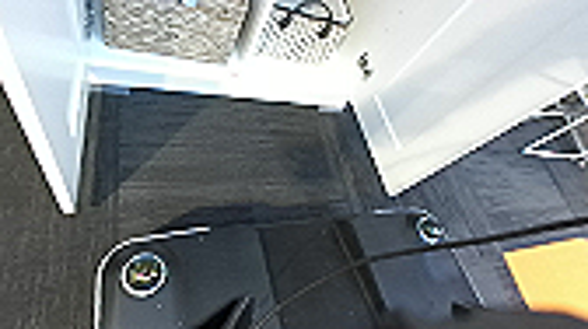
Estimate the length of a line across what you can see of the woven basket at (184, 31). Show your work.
True span ≈ 30.3 cm
Opposite edges: (106, 31), (236, 31)
Span in the image = 236 − 106 = 130 px
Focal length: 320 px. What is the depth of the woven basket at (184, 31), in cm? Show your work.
Depth = focal length × true span ÷ span in the image = 320 × 30.3 ÷ 130 = 74.6 cm
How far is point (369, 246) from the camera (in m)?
0.593
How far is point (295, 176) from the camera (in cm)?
94.5
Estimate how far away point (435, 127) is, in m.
0.826
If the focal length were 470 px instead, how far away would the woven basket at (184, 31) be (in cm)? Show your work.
Depth = focal length × true span ÷ span in the image = 470 × 30.3 ÷ 130 = 109.5 cm
